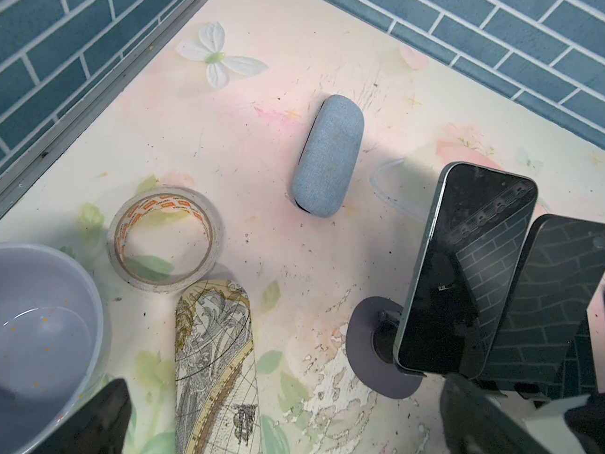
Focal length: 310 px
Q: To avoid crossing, the arm entering from the image's left edge should take which object, the dark phone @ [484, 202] or the tape roll?
A: the tape roll
Q: Asked to hand over the left-hand one of the two as seen in the picture, which would you give, the tape roll or the dark phone?
A: the tape roll
